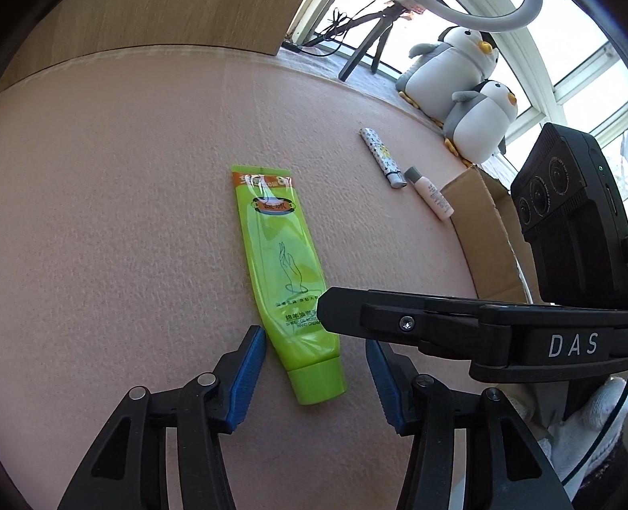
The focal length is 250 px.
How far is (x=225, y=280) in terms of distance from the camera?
13.0 centimetres

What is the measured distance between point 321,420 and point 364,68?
60.8cm

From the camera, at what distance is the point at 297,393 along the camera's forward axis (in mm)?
112

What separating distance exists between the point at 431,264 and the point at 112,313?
0.825ft

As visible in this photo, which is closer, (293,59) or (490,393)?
(490,393)

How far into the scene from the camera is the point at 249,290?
0.134m

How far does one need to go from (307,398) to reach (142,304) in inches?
3.83

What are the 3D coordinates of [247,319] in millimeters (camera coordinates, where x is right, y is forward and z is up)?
(-36, 126, -34)

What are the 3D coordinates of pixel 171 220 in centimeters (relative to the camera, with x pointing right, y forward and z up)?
(-8.5, 12.8, 2.1)

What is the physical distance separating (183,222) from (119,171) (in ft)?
0.218

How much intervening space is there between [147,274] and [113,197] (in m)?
0.060

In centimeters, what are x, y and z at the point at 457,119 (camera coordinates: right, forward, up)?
(28.4, 37.9, 27.5)

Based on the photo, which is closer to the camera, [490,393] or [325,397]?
[490,393]

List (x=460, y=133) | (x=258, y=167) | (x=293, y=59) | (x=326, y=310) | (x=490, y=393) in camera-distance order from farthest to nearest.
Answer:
(x=460, y=133) → (x=293, y=59) → (x=258, y=167) → (x=326, y=310) → (x=490, y=393)

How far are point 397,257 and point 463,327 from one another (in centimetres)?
14.1

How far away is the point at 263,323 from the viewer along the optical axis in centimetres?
12.1

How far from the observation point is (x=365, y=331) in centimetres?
8.9

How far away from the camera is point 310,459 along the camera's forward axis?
104 millimetres

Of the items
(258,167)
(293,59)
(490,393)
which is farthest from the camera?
(293,59)

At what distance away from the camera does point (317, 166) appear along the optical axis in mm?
201

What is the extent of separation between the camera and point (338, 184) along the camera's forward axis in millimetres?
203

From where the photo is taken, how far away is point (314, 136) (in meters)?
0.219

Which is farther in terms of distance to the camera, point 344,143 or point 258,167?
point 344,143
